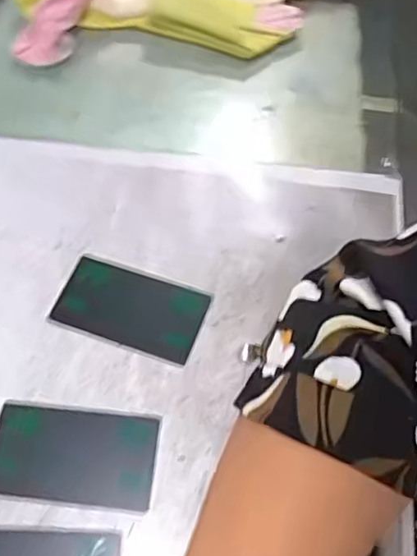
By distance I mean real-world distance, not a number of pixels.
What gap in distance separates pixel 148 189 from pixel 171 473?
0.187 meters

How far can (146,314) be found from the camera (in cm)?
35.7

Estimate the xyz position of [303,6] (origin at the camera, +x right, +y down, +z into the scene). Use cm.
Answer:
(7.8, -22.4, 51.2)

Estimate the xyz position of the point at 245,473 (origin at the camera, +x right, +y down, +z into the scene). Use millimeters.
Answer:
(14, 74, 230)

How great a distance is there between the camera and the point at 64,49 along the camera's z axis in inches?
19.24

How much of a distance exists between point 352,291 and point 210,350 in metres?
0.119

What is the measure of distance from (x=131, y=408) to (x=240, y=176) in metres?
0.178

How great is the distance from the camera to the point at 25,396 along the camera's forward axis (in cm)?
33.0

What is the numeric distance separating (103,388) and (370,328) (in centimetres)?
16.3

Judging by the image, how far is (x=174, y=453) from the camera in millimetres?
313

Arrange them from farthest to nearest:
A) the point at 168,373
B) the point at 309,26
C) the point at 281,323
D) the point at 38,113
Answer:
the point at 309,26 > the point at 38,113 > the point at 168,373 > the point at 281,323

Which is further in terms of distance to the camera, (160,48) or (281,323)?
(160,48)

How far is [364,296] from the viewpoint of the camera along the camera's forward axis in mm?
240

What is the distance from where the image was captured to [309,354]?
23.7 centimetres

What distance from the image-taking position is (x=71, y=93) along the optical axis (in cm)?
45.7

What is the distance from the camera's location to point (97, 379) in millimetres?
336

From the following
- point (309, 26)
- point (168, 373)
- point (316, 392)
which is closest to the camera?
point (316, 392)

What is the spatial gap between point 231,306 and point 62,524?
5.87 inches

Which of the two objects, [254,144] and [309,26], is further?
[309,26]

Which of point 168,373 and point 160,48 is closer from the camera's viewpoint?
point 168,373

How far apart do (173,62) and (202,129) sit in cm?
8.4

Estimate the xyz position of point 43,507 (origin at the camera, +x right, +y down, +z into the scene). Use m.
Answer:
(-0.081, 0.114, 0.298)

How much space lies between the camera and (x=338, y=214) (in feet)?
1.297
